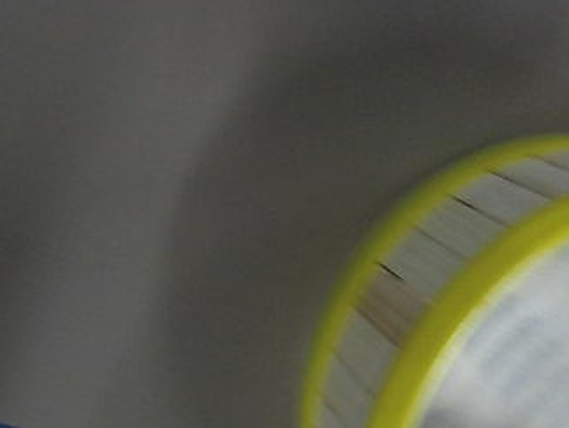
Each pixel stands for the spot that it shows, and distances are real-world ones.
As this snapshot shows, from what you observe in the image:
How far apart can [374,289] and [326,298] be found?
2.6cm

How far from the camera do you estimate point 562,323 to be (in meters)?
0.30

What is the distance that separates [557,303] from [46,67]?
0.19 m

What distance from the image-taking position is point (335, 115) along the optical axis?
29.1 centimetres

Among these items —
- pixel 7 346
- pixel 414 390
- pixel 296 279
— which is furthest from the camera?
pixel 296 279

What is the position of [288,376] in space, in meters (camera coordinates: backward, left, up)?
(-0.314, -0.001, -0.062)

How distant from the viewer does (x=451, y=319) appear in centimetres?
25.1

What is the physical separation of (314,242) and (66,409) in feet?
0.36

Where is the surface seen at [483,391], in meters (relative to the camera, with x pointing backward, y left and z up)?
(-0.299, -0.071, -0.064)

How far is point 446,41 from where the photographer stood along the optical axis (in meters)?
0.29

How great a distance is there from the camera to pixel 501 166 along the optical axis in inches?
11.97

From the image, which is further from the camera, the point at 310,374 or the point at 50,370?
the point at 310,374

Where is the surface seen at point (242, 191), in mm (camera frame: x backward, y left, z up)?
(-289, 15, 8)

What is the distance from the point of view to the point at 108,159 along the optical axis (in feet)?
0.90

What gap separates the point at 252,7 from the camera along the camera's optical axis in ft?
0.90

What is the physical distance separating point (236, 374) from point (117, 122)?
0.345 feet

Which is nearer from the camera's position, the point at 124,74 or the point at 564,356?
the point at 124,74

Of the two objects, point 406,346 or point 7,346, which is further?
point 7,346

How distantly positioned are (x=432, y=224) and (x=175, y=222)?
0.09 metres

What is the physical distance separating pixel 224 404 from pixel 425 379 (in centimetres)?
9.1

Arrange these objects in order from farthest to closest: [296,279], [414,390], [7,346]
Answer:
[296,279] > [7,346] > [414,390]

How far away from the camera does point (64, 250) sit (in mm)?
278

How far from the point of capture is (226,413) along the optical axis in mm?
311
